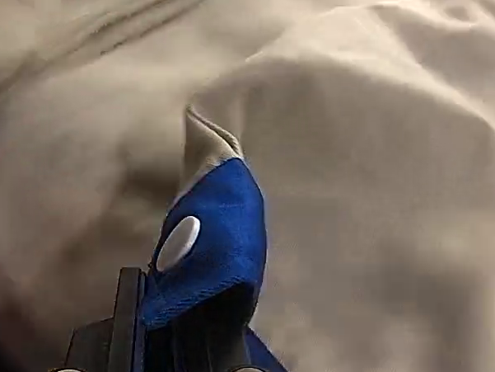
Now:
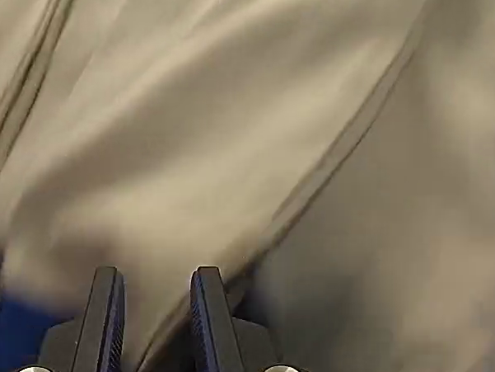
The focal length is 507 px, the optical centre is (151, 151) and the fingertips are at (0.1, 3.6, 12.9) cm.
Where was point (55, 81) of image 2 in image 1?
[200, 25]
